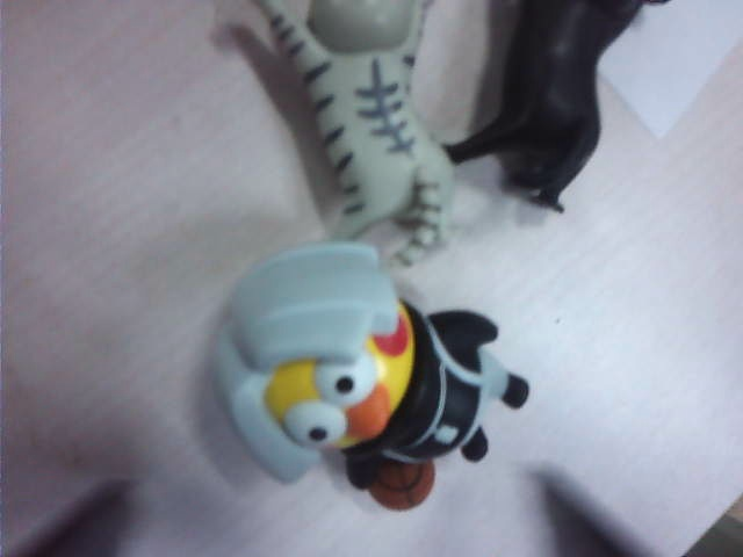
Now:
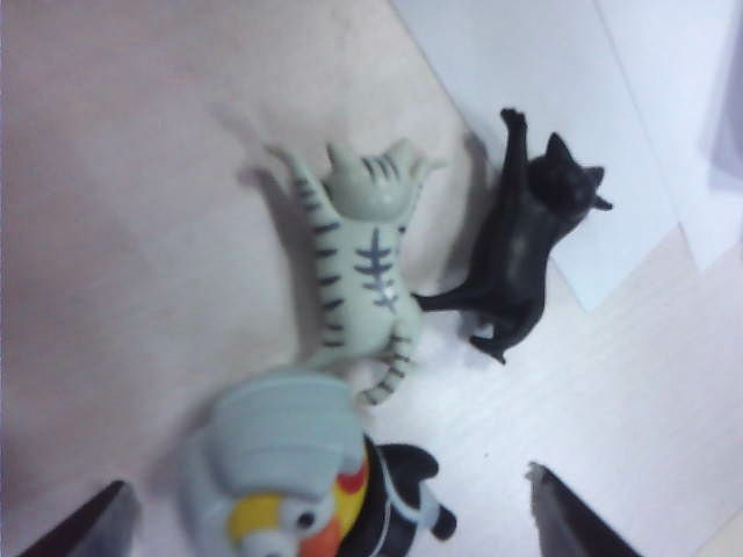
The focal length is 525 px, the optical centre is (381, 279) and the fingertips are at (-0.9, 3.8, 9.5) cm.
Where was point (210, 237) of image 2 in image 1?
[197, 115]
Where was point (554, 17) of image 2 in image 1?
out of view
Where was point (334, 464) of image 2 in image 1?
[364, 321]
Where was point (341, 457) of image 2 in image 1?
[372, 313]
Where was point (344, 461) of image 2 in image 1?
[375, 318]
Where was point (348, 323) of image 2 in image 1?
[363, 180]
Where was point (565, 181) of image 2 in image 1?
out of view
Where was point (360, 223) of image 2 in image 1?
[354, 56]
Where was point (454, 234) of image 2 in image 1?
[479, 70]
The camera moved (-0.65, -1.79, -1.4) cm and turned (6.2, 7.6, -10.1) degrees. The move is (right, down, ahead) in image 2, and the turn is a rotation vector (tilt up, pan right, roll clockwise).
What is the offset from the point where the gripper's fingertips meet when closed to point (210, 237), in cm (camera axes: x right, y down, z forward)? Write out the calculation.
Match in image 1: (197, 115)
Lens distortion: small
Corrected for the turn = (197, 115) rotated by (-6.2, -7.6, 10.1) degrees = (150, 132)
Parallax in y = 132 - 237 = -105 px
Pixels from centre = 132 - 279 = -147 px
Depth = (focal length · move down - pixels from centre · move ahead) / parallax = (525 · (-1.79) - (-147) · (-1.4)) / (-105) = (-939.75 - 205.8) / (-105) = -1145.55 / (-105) = 10.9 cm
Right of the camera = (x - centre x) · depth / focal length = (210 - 381) · 10.9 / 525 = -3.6 cm
Down from the camera = (y - centre y) · depth / focal length = (237 - 279) · 10.9 / 525 = -0.9 cm
Offset = (right, down, depth) - fingertips = (-3.6, -0.9, 10.9) - (-0.9, 3.8, 9.5) = (-2.7, -4.7, 1.4) cm
Would closing now pinch that exact spot? no
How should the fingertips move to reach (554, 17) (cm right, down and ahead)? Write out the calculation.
Match in image 1: out of view, so can't triangulate
Depth by eye ≈ 13.7 cm
Right of the camera = (x - centre x) · depth / focal length = (554 - 381) · 13.7 / 525 = 4.5 cm
Down from the camera = (y - centre y) · depth / focal length = (17 - 279) · 13.7 / 525 = -6.8 cm
Offset = (right, down, depth) - fingertips = (4.5, -6.8, 13.7) - (-0.9, 3.8, 9.5) = (5.4, -10.6, 4.2) cm
Would closing now pinch that exact spot? no
